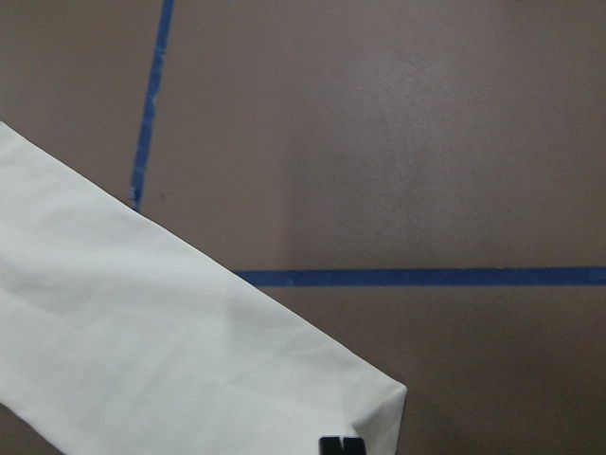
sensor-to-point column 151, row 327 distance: 26.7 centimetres
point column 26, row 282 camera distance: 29.3 centimetres
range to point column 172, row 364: 25.7 centimetres
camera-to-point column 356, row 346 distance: 24.3 centimetres
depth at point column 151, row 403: 25.3 centimetres
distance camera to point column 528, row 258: 24.1 centimetres
